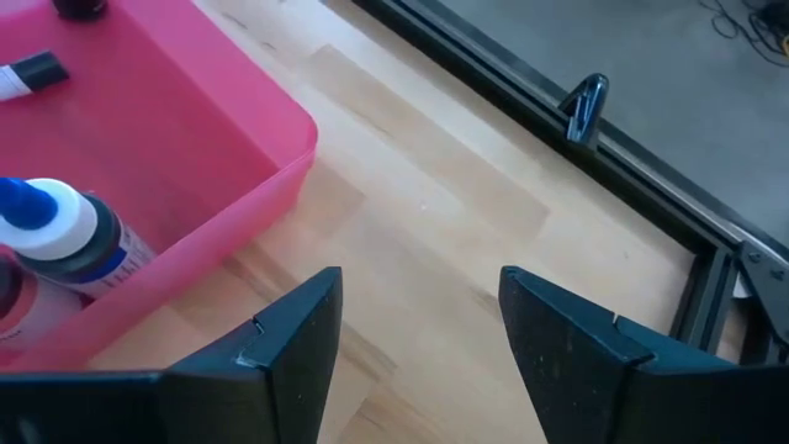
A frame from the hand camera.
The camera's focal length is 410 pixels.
The left-right offset of the blue-capped bottle seen at (72,242) with respect to the end effector is 13cm to the left.
In the photo, the black frame rail seen at (565,123) is found to the right of the gripper.
Along the gripper's pointing direction, the blue-capped bottle seen at (72,242) lies ahead of the fingertips by 4cm.
To be level with the black frame rail seen at (565,123), the gripper must still advance 24cm.
